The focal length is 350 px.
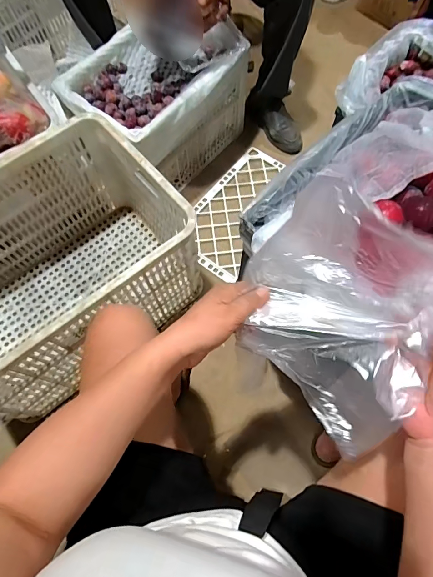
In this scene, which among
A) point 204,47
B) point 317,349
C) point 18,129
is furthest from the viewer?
point 204,47

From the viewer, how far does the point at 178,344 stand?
0.366m

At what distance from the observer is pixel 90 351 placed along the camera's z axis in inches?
18.45

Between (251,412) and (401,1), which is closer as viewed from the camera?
(251,412)

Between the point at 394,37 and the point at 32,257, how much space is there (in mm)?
1198

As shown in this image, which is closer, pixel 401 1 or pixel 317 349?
pixel 317 349

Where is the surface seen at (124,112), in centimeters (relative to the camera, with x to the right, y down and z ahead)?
(-23.8, -45.6, 91.9)

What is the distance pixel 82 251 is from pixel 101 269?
0.093 m

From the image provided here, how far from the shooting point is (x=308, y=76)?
1312 millimetres

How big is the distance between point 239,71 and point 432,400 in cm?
99.7

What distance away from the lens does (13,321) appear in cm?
100.7

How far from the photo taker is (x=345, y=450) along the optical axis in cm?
37.1

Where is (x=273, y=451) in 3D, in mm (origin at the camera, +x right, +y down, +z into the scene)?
(140, 400, 867)

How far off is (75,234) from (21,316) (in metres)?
0.285

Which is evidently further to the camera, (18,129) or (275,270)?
(18,129)

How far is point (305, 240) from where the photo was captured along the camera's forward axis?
1.197ft

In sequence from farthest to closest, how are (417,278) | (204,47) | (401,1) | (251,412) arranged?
(401,1), (204,47), (251,412), (417,278)

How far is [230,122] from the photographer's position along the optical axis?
1184 millimetres

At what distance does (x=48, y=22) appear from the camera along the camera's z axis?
46.44 inches

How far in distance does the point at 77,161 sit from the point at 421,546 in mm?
969

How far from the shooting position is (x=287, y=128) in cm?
120.9

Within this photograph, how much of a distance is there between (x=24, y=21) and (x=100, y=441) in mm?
1352

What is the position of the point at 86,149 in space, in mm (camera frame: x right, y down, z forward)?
(-328, -351, 895)
